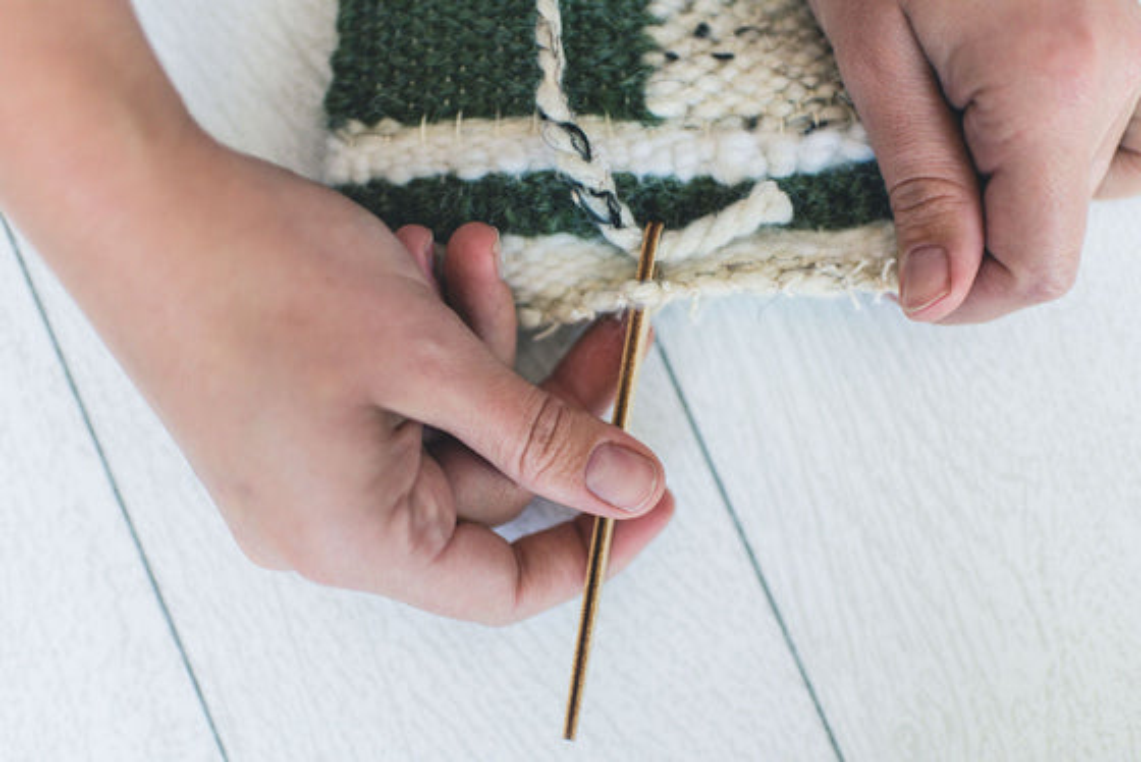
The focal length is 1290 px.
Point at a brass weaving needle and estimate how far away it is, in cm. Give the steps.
Pixel: (608, 524)
Edge pixels: (567, 736), (657, 223)
Apparent size = sqrt((657 - 567)**2 + (736 - 223)**2) = 521 px
Real size ~ 11.2 cm
Depth = focal length * real size / apparent size = 1290 * 11.2 / 521 = 27.7 cm
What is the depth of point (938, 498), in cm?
30.6
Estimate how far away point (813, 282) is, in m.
0.288
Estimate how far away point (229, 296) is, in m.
0.261
